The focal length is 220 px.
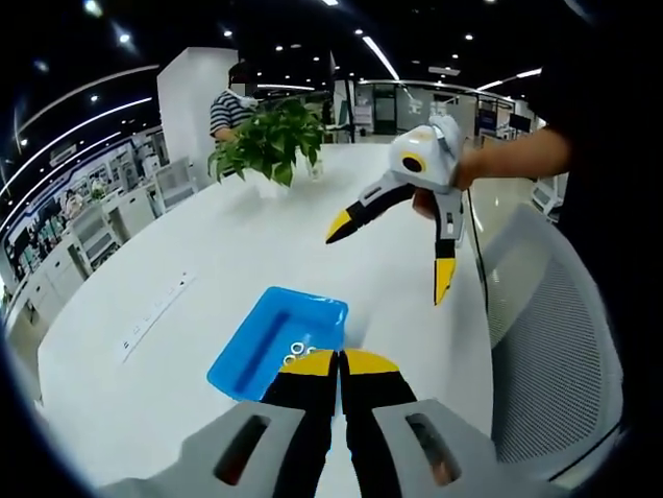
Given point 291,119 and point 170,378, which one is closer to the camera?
point 170,378

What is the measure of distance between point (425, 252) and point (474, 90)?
6.734 m

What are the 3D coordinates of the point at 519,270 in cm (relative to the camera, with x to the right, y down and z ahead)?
(33.5, 3.9, 28.6)

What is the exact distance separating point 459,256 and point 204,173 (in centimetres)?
298.6

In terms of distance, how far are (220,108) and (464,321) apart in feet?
5.383

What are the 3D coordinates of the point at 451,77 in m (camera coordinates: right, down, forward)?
(3.210, -4.652, 3.931)

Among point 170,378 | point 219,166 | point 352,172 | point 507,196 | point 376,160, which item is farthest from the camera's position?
point 507,196

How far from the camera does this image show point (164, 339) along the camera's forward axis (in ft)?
0.931

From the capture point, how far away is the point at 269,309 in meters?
0.305

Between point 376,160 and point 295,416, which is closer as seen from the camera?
point 295,416

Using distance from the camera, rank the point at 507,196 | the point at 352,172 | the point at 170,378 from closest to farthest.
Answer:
the point at 170,378 < the point at 352,172 < the point at 507,196

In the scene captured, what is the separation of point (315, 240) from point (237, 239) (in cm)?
21.4

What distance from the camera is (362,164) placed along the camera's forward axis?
1.057m

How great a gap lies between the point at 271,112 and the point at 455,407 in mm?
848

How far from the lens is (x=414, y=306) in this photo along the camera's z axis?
0.322 metres

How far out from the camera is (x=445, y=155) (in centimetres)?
19.8

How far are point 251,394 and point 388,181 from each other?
1.065 feet

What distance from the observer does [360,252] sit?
0.453 metres

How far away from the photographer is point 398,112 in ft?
17.116

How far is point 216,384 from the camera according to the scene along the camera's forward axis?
0.609 feet

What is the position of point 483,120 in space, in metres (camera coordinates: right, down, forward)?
(4.146, -3.561, 4.230)

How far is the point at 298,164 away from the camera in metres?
1.163
